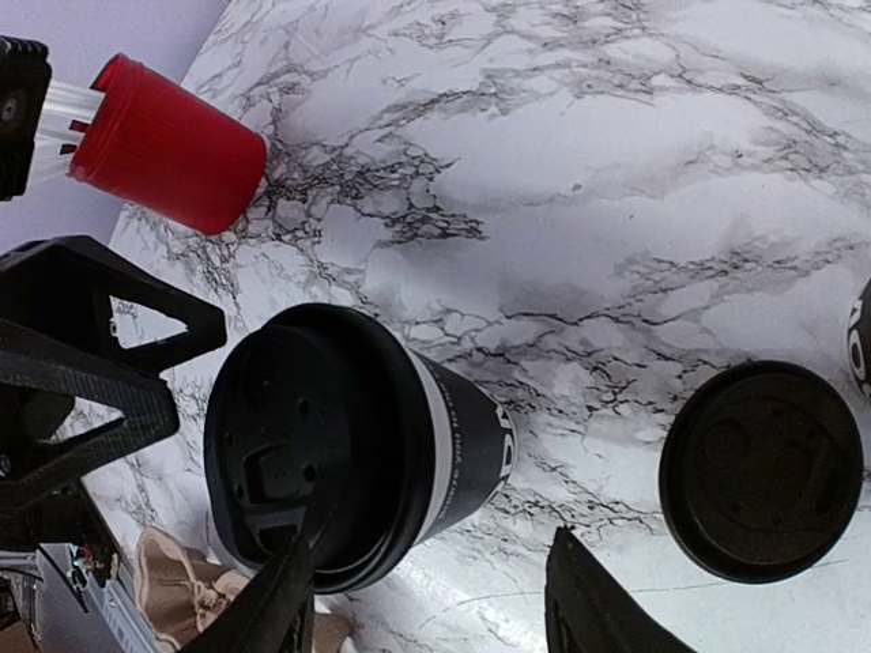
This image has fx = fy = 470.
Input: If the gripper's fingertips are the origin and the axes are the camera's (x right, y down, z forward), what are the black lid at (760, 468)'s coordinates in mm?
Output: (121, 1, 42)
